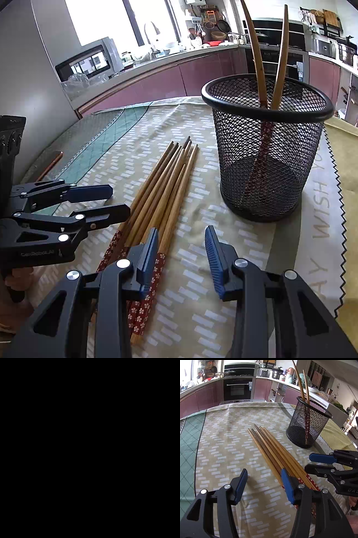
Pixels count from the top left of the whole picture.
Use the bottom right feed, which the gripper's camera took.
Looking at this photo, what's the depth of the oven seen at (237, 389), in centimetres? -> 166.8 cm
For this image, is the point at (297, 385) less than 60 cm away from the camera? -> no
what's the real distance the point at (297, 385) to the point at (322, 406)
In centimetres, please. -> 126.8 cm
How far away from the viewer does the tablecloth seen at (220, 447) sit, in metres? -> 0.143 m
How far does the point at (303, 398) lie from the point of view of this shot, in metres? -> 0.158 m
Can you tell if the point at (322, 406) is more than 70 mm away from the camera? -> yes
